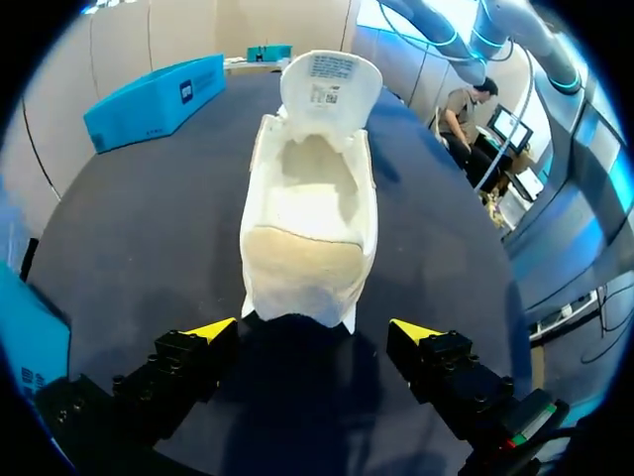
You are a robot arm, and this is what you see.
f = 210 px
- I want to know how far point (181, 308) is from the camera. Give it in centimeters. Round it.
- 16 centimeters
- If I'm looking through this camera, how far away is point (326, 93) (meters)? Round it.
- 0.14 meters
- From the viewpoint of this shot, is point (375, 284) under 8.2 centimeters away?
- nope
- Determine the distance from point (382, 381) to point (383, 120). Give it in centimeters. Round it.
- 54 centimeters
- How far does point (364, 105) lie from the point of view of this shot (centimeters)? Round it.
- 15 centimeters
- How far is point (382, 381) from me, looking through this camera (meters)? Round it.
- 0.14 meters
